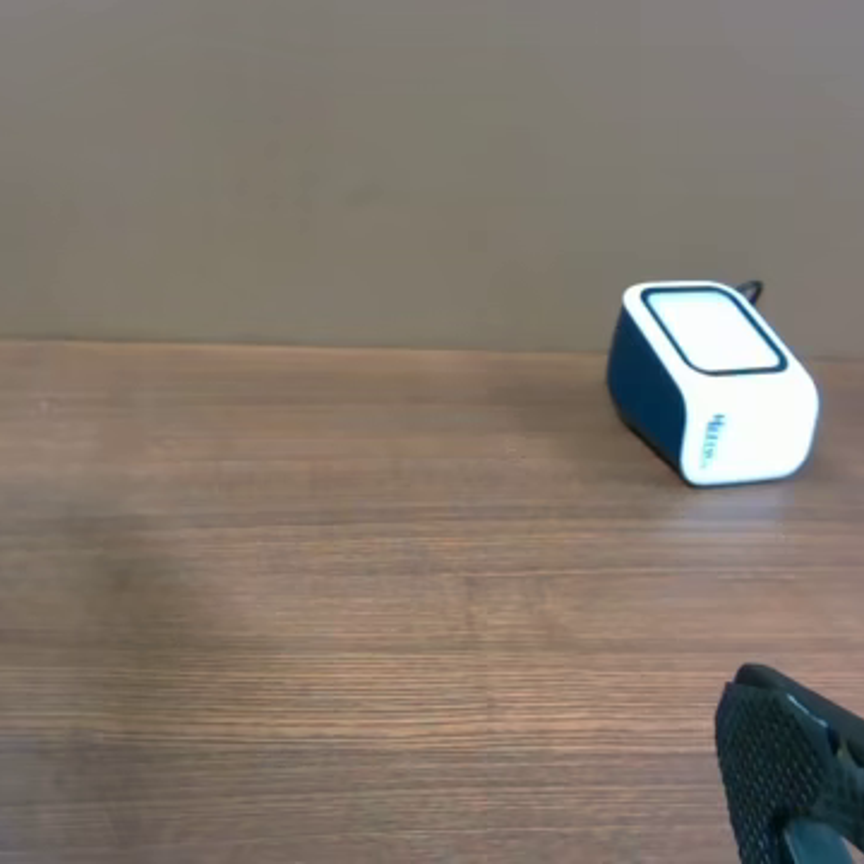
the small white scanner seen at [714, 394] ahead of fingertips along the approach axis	13.4 in
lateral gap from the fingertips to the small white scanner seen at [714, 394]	right 8.6 in
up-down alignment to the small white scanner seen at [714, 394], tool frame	down 4.1 in
